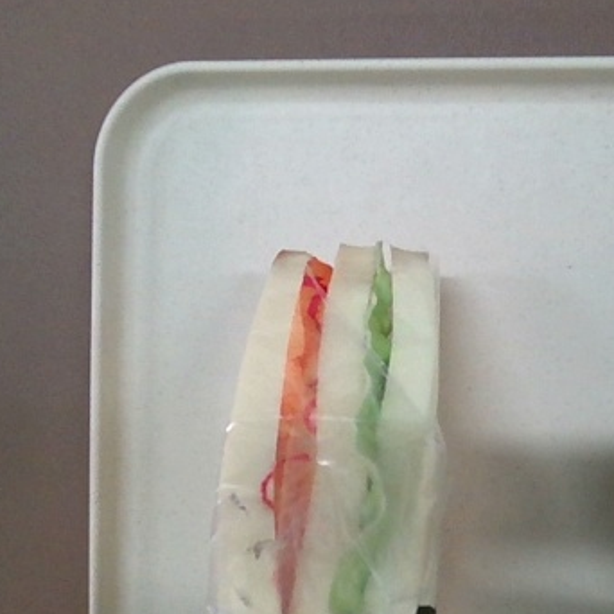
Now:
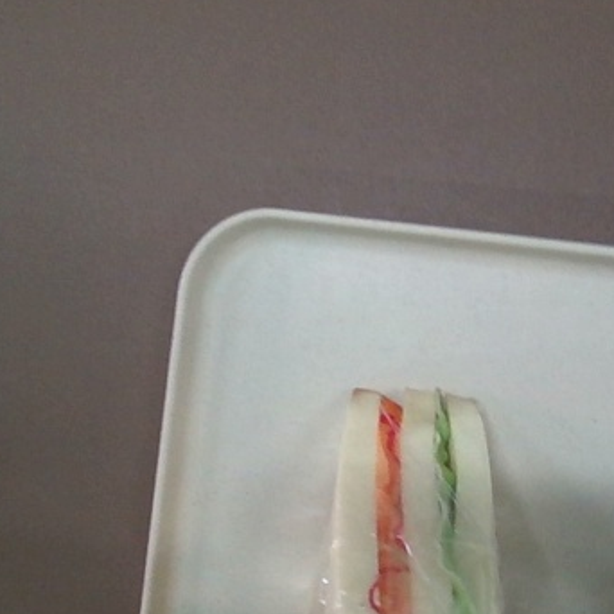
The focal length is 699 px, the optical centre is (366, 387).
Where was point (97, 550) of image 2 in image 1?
[42, 470]
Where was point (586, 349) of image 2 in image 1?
[553, 186]
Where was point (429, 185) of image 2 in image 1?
[362, 20]
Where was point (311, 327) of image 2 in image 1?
[245, 197]
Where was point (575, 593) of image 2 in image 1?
[563, 464]
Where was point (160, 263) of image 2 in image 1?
[76, 145]
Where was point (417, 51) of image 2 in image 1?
out of view
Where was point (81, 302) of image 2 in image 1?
out of view
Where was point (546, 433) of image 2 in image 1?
[516, 287]
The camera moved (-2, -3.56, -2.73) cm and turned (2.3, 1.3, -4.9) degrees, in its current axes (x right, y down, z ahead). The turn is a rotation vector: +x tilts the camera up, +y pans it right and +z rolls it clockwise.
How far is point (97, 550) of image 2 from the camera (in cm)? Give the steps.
Match in image 1: (42, 470)
Lens distortion: small
With the camera's turn undone = (42, 470) rotated by (-2.3, -1.3, 4.9) degrees = (14, 470)
Shift in x = 14 - 97 = -83 px
Pixels from centre = 14 - 366 = -352 px
Depth = (focal length * move right - pixels from centre * move ahead) / shift = (699 * (-2) - (-352) * (-2.73)) / (-83) = (-1398 - 960.96) / (-83) = -2358.96 / (-83) = 28.4 cm
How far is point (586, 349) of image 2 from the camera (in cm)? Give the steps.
Match in image 1: (553, 186)
Lens distortion: small
With the camera's turn undone = (553, 186) rotated by (-2.3, -1.3, 4.9) degrees = (549, 233)
Shift in y = 233 - 349 = -116 px
Pixels from centre = 233 - 387 = -154 px
Depth = (focal length * move down - pixels from centre * move ahead) / shift = (699 * (-3.56) - (-154) * (-2.73)) / (-116) = (-2488.44 - 420.42) / (-116) = -2908.86 / (-116) = 25.1 cm
